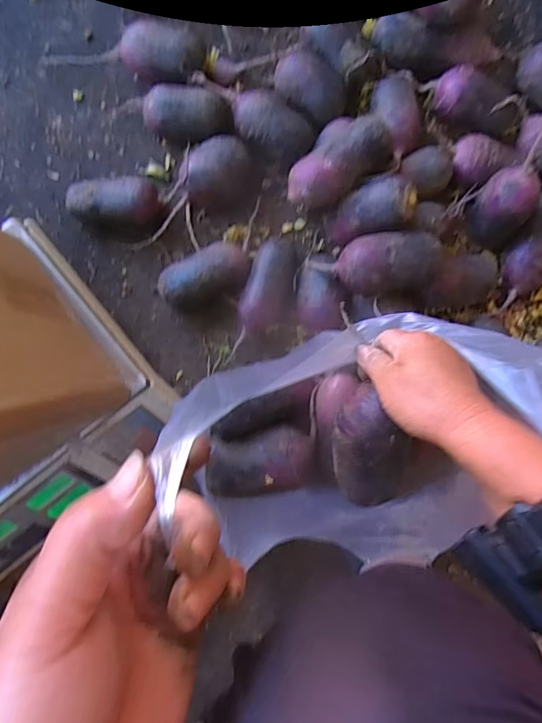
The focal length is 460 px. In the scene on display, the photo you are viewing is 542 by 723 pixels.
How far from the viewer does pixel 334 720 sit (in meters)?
0.16

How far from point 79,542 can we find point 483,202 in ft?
1.87

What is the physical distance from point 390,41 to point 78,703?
686 mm

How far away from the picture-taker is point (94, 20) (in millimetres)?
605

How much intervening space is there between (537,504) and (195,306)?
0.42 meters

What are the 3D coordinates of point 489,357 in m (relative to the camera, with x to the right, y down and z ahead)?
(0.166, -0.003, 0.352)

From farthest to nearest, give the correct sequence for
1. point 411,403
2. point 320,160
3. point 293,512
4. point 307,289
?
point 307,289
point 320,160
point 293,512
point 411,403

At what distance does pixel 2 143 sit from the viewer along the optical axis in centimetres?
59.7

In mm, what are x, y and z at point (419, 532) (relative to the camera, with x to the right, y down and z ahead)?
(120, 138, 375)

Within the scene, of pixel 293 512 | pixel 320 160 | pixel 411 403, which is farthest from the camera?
pixel 320 160

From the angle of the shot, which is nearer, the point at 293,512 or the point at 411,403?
the point at 411,403

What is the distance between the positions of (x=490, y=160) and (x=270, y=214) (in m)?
0.28

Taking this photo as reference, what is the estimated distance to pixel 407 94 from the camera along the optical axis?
56.5 cm

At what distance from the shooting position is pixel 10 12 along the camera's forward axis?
597 millimetres

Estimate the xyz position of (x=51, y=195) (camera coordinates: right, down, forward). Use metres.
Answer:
(-0.285, -0.215, 0.601)

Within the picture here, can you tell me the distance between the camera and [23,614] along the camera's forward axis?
0.457ft

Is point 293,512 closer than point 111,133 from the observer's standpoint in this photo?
Yes

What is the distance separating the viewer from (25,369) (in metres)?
0.29

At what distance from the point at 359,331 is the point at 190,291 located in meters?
0.24

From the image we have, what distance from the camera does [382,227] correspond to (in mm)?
523

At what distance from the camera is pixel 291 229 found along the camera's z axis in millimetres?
612

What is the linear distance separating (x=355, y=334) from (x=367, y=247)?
0.14m
